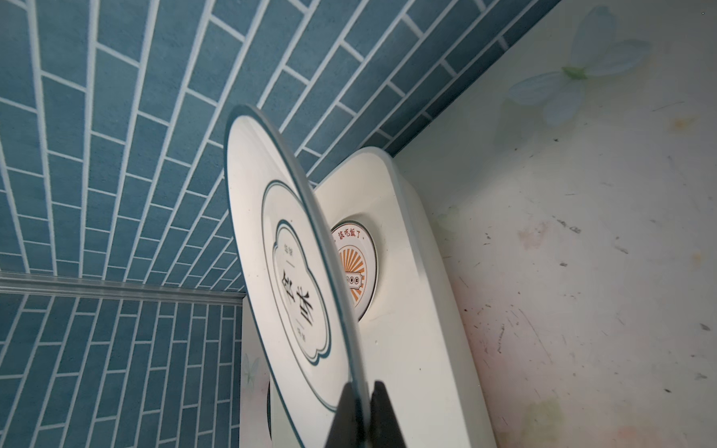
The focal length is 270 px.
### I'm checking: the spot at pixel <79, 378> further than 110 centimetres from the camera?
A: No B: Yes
A: No

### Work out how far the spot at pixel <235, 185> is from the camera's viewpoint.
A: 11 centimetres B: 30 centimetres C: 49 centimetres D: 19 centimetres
D: 19 centimetres

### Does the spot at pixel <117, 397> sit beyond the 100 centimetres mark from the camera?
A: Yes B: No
B: No

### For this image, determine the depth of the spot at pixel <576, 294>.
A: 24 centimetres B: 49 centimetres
A: 24 centimetres

